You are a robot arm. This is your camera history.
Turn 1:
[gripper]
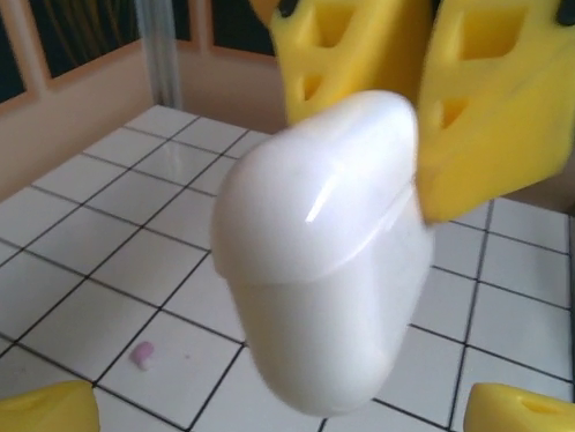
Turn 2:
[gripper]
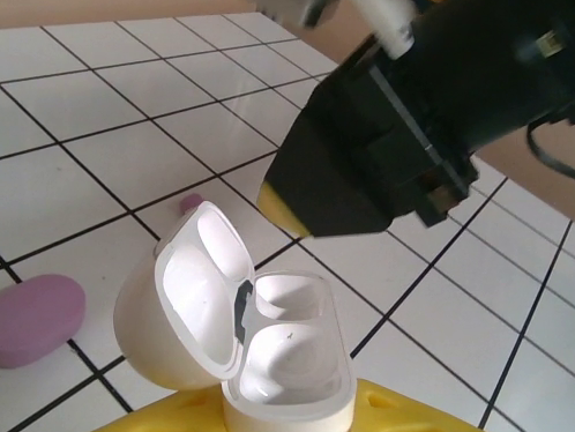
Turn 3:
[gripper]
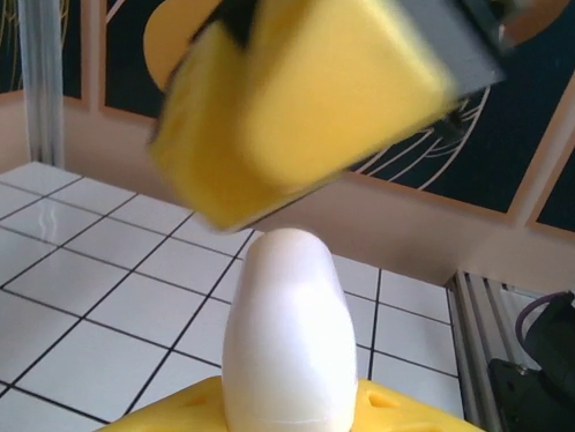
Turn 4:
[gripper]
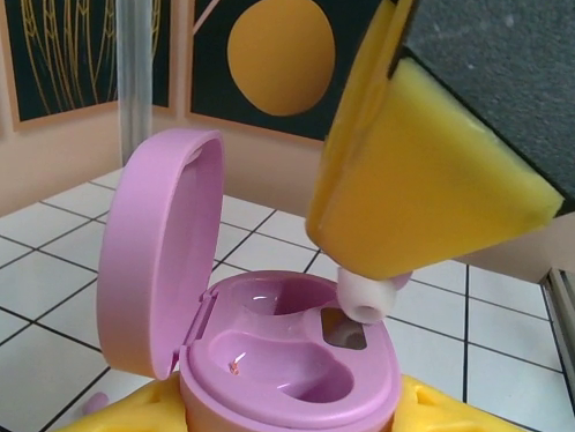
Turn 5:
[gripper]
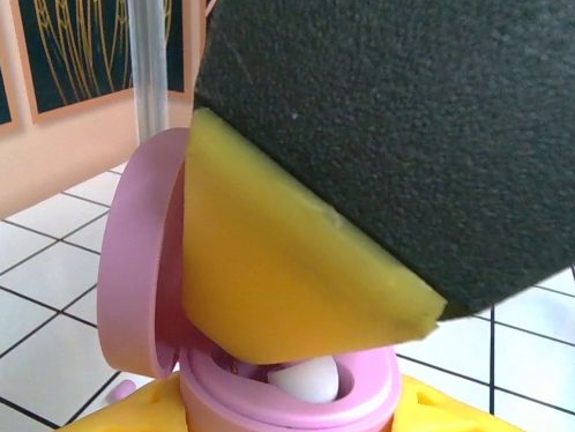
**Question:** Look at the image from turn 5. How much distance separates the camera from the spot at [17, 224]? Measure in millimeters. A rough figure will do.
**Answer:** 572mm

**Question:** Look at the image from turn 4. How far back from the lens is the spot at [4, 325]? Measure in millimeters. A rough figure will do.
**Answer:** 416mm

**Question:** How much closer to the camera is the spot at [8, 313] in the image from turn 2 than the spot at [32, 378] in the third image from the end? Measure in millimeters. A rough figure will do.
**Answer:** 138mm

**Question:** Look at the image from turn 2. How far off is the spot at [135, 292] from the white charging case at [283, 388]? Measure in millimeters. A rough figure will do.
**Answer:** 28mm

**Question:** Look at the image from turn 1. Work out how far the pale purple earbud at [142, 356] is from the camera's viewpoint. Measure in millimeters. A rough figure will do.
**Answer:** 415mm

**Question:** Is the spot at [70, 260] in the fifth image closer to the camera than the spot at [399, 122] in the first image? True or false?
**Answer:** False

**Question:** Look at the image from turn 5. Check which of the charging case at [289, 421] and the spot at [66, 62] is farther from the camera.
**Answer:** The spot at [66, 62]

